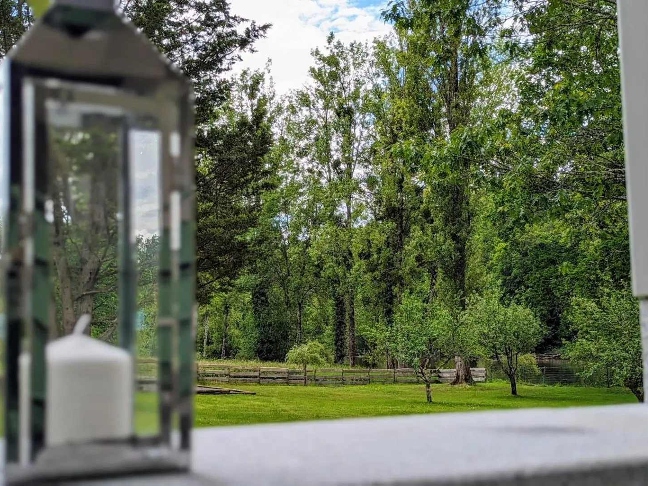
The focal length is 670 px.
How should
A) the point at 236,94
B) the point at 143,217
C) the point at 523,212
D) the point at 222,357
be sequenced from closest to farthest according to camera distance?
the point at 143,217
the point at 523,212
the point at 236,94
the point at 222,357

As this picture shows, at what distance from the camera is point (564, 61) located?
7.56 meters

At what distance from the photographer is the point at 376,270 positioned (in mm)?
20564

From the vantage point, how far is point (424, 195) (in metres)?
17.6

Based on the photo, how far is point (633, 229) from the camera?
4.36 feet

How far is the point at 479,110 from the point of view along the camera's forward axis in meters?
17.2

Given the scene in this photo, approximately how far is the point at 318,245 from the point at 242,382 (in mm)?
5009

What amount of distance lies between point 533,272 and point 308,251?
694cm

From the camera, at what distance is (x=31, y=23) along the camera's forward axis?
10373mm

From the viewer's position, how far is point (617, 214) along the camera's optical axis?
849 centimetres

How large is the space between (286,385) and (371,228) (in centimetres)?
529

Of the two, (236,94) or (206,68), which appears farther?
(236,94)

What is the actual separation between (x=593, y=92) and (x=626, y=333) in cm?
610

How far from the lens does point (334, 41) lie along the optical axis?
21.1 m

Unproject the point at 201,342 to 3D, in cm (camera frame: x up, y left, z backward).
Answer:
(-415, 512, -2794)

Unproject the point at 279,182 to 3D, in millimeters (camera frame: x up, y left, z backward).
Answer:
(1764, 1308, -19542)

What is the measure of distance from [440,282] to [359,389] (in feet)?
12.1

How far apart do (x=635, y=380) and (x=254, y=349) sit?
16.3 m

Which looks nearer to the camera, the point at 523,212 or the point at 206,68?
the point at 523,212

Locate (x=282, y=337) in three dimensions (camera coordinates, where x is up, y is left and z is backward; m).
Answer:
(-3.70, 1.62, -26.30)

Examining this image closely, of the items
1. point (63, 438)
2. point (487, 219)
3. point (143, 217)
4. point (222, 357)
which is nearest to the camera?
point (63, 438)

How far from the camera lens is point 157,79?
2.23 ft

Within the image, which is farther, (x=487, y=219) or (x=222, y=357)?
(x=222, y=357)
